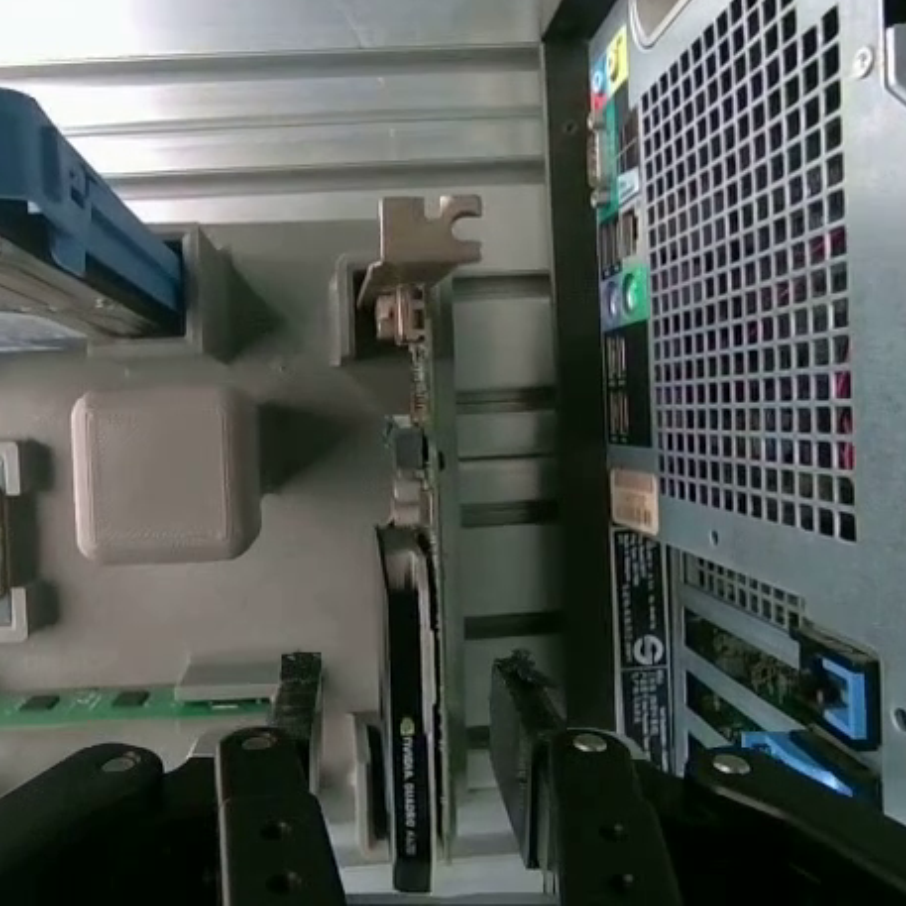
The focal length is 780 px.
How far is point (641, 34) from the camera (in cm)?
21.3
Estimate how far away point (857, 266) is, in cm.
12.9
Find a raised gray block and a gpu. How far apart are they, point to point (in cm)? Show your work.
Raised gray block: at (163, 476), depth ≈ 12.7 cm
Gpu: at (409, 748), depth ≈ 19.5 cm
Gap across the image ≈ 8.3 cm
Depth gap = 19.5 - 12.7 = 6.8 cm
Total distance = √(gap across the image² + depth gap²) = √(8.3² + 6.8²) = 10.7 cm
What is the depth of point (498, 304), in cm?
27.4
